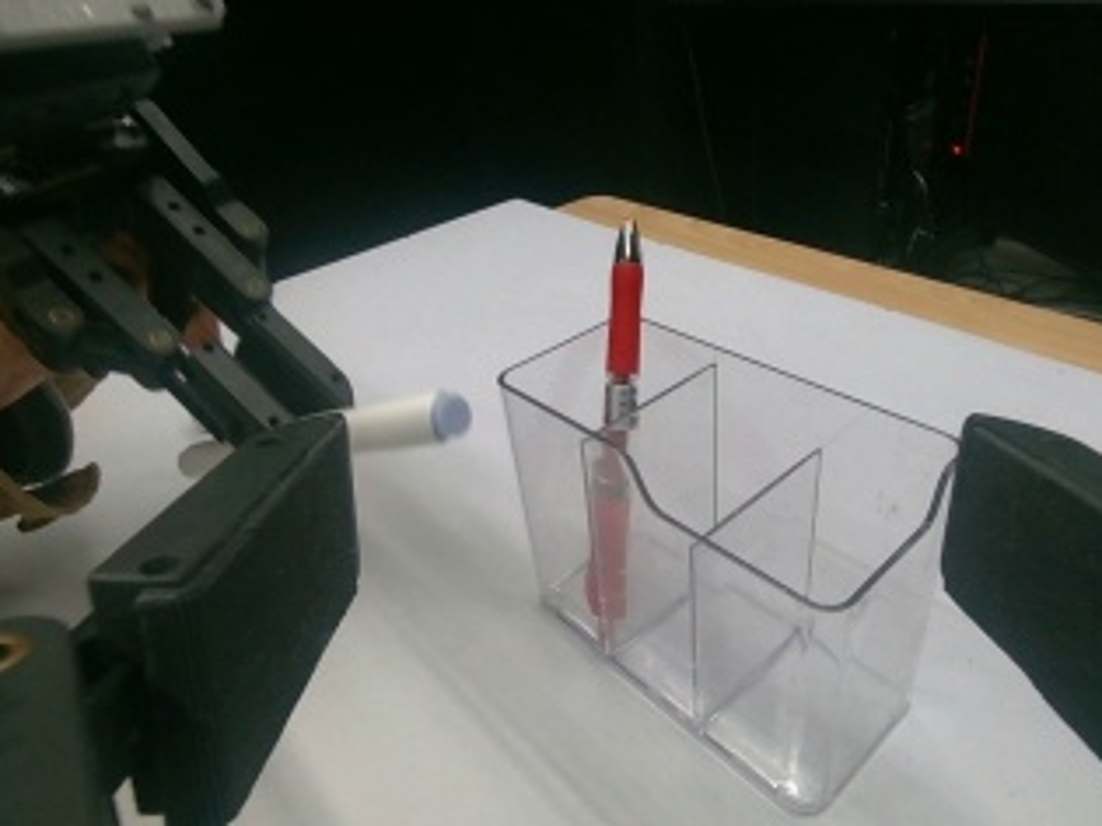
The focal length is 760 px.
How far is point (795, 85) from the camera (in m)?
1.57
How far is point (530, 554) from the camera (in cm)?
32.3
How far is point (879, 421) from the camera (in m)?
0.21
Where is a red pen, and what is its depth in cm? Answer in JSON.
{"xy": [624, 327], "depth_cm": 26.2}
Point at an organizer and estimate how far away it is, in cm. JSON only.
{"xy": [736, 523], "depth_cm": 21.1}
